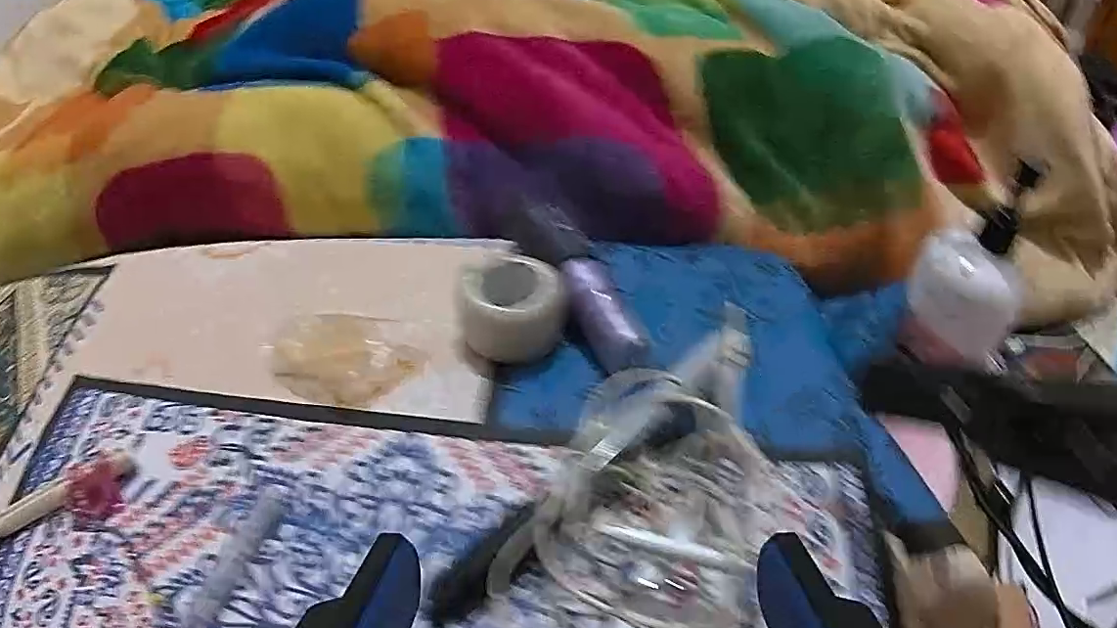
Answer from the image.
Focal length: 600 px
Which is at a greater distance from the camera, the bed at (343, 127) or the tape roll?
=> bed
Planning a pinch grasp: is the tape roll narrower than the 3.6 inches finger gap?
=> yes
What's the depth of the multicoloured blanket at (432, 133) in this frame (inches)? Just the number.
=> 12.1
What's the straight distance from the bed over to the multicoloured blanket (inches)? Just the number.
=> 2.1
